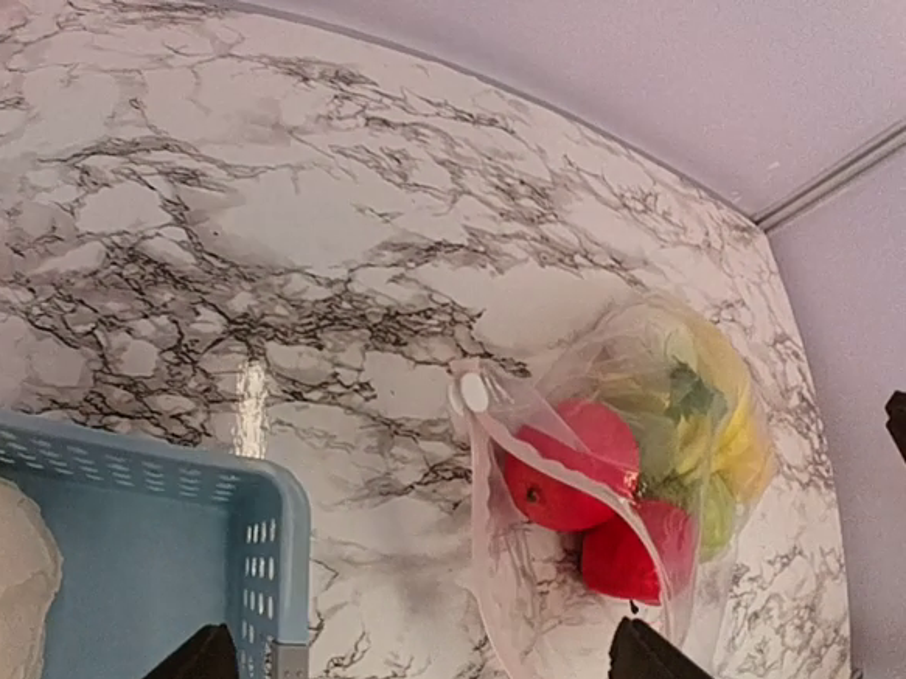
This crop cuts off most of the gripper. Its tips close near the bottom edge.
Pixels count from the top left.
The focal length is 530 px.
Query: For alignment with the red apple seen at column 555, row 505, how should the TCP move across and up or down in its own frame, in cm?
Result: Aligning the claw with the red apple seen at column 555, row 505 in the tool frame takes 7.3 cm to the right and 8.6 cm down.
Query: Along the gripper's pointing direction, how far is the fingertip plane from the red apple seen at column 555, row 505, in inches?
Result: 6.3 in.
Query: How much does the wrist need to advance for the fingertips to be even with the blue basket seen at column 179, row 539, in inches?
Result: About 4.5 in, forward only.
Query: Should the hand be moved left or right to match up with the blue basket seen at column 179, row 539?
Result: That's left.
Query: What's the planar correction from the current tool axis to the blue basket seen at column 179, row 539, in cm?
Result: The in-plane displacement from the gripper axis to the blue basket seen at column 179, row 539 amounts to 11.7 cm to the left and 7.5 cm down.
